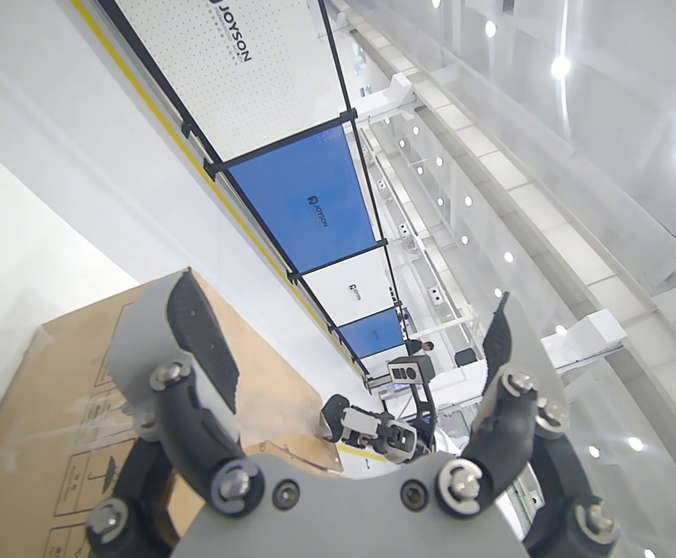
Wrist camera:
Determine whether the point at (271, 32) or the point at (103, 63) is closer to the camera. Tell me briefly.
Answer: The point at (103, 63).
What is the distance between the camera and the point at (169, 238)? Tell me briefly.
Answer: About 5.2 ft from the camera.
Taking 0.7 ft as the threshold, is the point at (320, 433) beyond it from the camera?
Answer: yes
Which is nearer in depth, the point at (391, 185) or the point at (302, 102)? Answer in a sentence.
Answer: That's the point at (302, 102).
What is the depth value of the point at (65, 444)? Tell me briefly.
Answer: Roughly 0.6 ft from the viewpoint.
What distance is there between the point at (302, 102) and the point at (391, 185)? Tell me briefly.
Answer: Approximately 22.3 ft.
